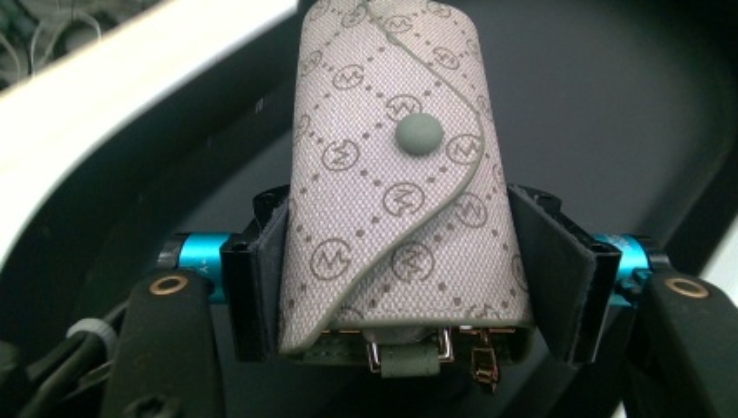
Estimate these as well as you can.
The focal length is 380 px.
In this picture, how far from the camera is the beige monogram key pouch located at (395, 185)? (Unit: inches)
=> around 3.0 in
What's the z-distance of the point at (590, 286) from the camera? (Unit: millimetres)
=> around 67 mm
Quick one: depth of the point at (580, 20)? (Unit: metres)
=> around 0.178 m
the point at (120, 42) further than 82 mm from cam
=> yes
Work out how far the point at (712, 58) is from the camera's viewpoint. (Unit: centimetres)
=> around 16.3 cm
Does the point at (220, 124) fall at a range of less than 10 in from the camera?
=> yes
